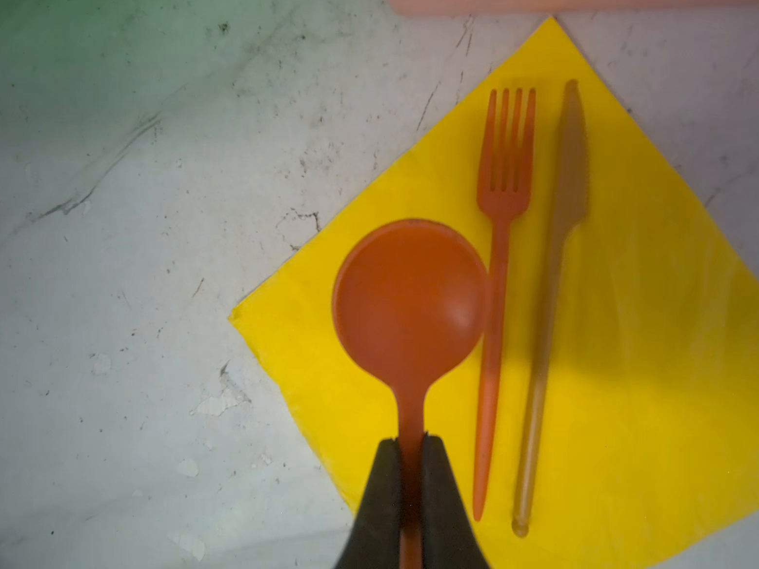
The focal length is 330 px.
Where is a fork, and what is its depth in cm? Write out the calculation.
Location: (506, 167)
Opposite edges: (474, 515), (510, 117)
Apparent size = √((510 - 474)² + (515 - 117)²) = 400 px
True size ≈ 17.1 cm
Distance = focal length · true size / apparent size = 330 · 17.1 / 400 = 14.1 cm
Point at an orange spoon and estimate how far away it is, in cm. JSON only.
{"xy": [411, 281], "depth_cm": 8.1}
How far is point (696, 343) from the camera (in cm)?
13.1
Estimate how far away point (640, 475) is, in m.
0.139
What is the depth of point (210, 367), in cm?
18.9
